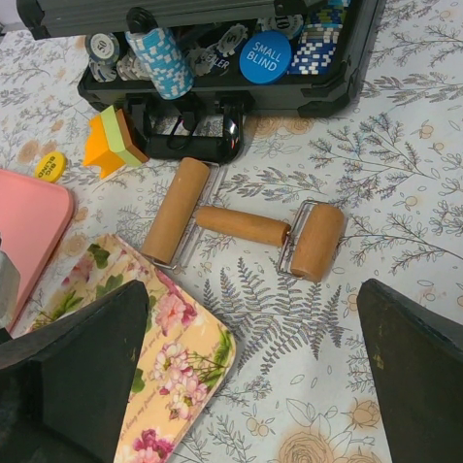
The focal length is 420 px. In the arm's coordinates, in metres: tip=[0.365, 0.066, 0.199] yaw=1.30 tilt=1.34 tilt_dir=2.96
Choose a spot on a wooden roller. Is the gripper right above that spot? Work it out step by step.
Wooden roller: at (166, 232)
Spot straight below the gripper: (355, 366)
Gap right in the picture ≈ -0.161 m
Gap up in the picture ≈ 0.130 m
Picture right, in the arm's axes = (cos(yaw), sin(yaw)) = (cos(1.30), sin(1.30)) = (0.267, 0.964)
Picture up, in the arm's axes = (-sin(yaw), cos(yaw)) = (-0.964, 0.267)
Move = gap right × picture right + gap up × picture up = -0.161 × (0.267, 0.964) + 0.130 × (-0.964, 0.267) = (-0.168, -0.120) m
Target = tip + move = (0.365, 0.066) + (-0.168, -0.120) = (0.197, -0.054) m
Length of the move = √((-0.168)² + (-0.120)²) = 0.206 m
Lined up (within 0.02 m)? 0.206 ≥ 0.02, so no
